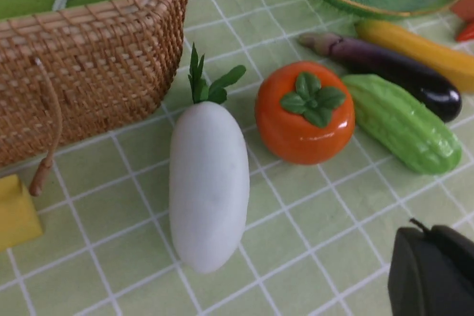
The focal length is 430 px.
Which of the eggplant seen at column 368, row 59 or the radish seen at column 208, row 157 has the larger y coordinate if y increases downward in the image?
The radish.
If you flipped this picture across its horizontal axis, on which side of the green leaf cap seen at column 313, row 102 would the radish be: right or left?
Left.
Would the left arm have the shorter reach to the ridged green toy cucumber, if arms stood at the photo's left and right edges?
No.
If the arm picks up objects in order from the right of the image to the left, which does it grab first, the radish or the ridged green toy cucumber?
The ridged green toy cucumber.
Which side of centre would the eggplant appear on in a copy of this photo wrongly mirrored left-to-right twice, right or left?
Right.
